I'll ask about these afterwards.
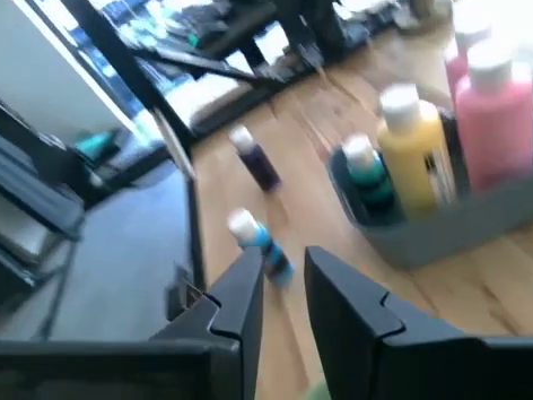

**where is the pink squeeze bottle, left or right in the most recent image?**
right

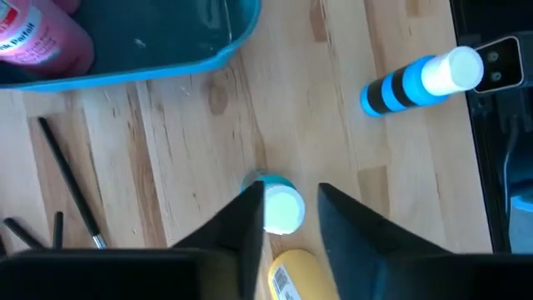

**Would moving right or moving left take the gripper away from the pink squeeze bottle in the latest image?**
right

